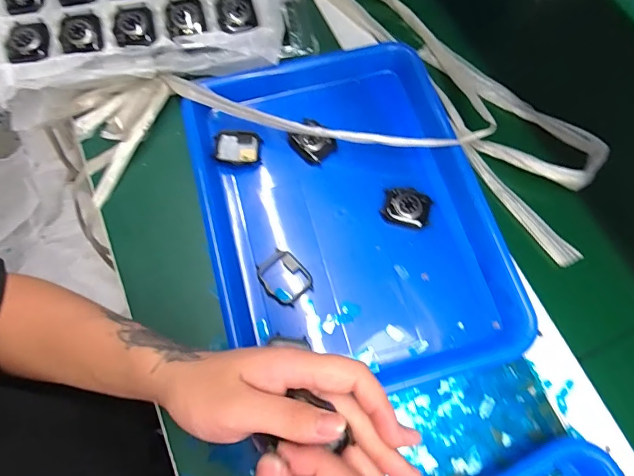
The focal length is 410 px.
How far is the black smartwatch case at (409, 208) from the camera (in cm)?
39.4
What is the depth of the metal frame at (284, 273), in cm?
36.9
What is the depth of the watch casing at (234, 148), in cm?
41.0
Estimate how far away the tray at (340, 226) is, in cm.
39.0
